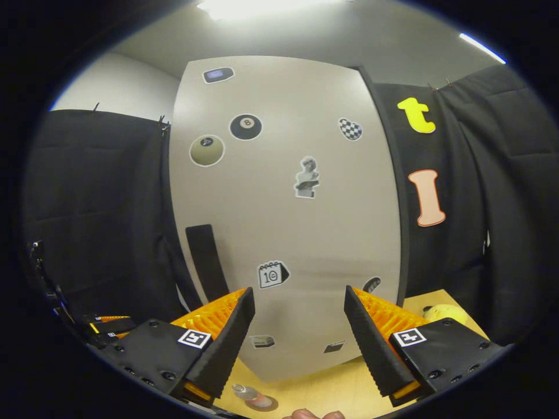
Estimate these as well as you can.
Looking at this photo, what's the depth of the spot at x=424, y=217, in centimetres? 27.9 cm.
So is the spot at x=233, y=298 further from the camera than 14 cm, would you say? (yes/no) No.
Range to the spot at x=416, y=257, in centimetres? 28.1 cm.
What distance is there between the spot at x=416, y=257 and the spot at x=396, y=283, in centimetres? 19.6 cm.
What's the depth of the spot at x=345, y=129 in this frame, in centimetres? 14.4 cm.
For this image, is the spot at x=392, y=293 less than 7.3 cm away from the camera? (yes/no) No.
